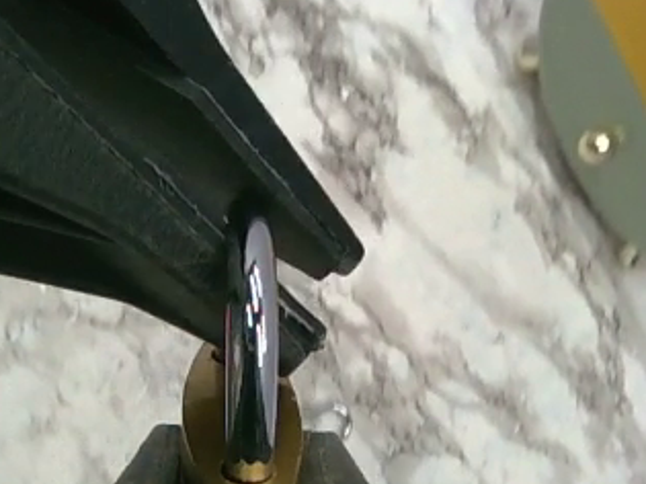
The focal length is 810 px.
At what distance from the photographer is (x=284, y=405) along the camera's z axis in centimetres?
12.1

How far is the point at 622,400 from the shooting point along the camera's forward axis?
1.777 feet

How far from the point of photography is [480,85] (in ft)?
1.85

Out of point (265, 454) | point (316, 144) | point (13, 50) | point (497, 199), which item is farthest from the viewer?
point (497, 199)

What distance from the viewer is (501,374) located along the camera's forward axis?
20.33 inches

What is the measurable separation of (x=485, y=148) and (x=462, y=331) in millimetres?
126

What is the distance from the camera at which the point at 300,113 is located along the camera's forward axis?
51.6 centimetres

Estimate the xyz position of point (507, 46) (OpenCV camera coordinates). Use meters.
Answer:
(0.126, -0.133, 0.580)

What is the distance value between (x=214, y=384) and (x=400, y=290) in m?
0.40

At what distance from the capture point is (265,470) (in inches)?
4.35

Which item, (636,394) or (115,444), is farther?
(636,394)

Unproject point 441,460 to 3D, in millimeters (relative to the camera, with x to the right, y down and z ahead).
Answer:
(73, 134, 489)

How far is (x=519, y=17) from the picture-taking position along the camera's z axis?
0.59m

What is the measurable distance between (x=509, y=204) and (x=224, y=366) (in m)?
0.45

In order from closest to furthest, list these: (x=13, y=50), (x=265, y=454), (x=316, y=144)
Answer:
(x=13, y=50), (x=265, y=454), (x=316, y=144)

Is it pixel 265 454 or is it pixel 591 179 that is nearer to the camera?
pixel 265 454

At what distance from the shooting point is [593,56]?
19.59 inches

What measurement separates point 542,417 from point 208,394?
17.34 inches

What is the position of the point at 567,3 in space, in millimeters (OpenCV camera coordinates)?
(143, -139, 501)

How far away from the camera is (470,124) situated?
555mm

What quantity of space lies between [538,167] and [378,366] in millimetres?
183

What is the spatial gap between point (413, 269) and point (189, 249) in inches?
16.28

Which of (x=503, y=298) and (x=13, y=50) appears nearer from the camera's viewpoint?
(x=13, y=50)
